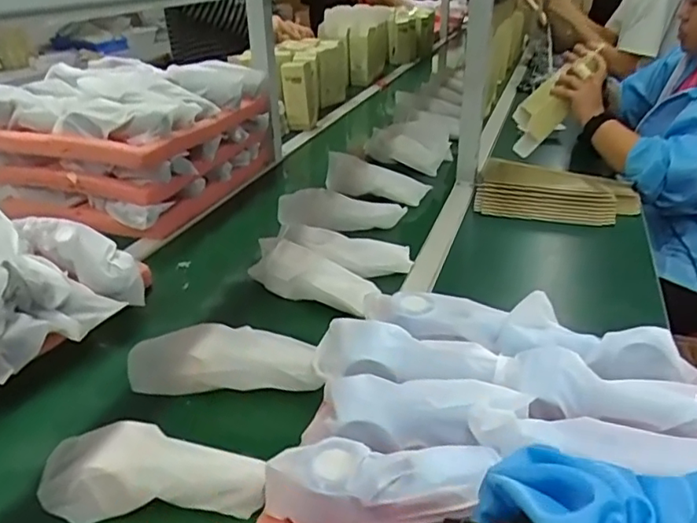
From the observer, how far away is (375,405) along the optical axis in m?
0.497

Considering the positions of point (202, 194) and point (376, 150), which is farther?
point (376, 150)

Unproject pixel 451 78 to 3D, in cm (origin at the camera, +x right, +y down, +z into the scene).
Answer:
(33.2, -58.8, 187.2)

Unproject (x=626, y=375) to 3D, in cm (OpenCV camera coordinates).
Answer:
(26.0, 10.6, 54.5)

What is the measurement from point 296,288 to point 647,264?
2.476ft

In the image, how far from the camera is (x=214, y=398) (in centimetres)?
62.6

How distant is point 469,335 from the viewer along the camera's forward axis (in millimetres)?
617

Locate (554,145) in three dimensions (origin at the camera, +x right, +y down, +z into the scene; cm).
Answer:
(52.5, -29.6, 148.8)

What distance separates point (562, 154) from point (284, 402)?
1.174 m

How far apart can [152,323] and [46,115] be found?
15.40 inches

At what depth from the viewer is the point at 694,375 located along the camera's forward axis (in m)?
0.538

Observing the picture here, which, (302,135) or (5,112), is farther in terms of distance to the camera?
(302,135)

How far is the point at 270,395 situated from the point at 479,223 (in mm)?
564

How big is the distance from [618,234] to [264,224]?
0.662 m

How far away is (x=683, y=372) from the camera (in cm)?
54.3

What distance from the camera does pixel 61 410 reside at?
2.372ft

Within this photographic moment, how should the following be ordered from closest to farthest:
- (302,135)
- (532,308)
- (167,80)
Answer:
(532,308) → (167,80) → (302,135)

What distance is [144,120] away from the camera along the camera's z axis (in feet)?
2.884

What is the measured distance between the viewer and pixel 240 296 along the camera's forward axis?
112.1 cm

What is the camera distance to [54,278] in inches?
26.11

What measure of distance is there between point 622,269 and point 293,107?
0.837 metres

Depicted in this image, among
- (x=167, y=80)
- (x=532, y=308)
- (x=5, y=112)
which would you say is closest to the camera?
(x=532, y=308)

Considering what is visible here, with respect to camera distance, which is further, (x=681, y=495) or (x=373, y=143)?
(x=373, y=143)
